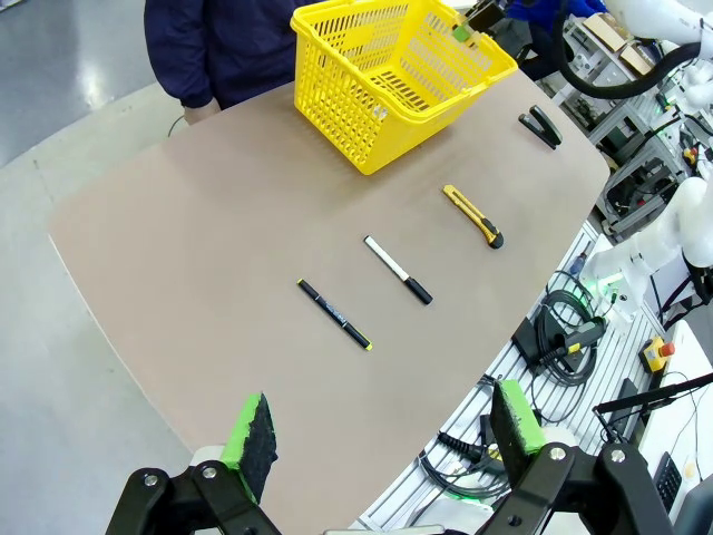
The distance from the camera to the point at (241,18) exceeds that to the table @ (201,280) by 0.122 m.
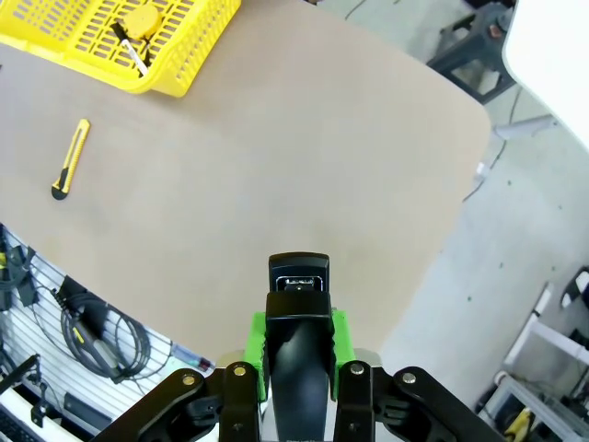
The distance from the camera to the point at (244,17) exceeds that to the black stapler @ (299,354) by 0.328 m.
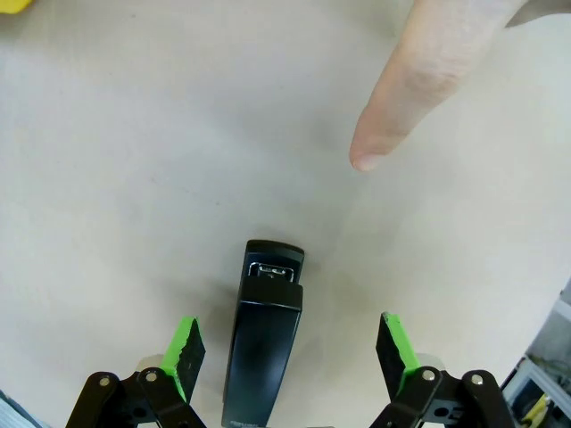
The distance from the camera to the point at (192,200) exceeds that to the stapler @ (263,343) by 0.037 m.
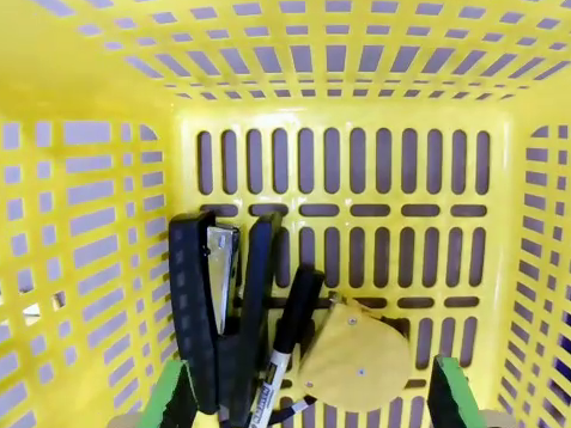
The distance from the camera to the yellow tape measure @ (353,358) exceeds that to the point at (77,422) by 0.075 m.
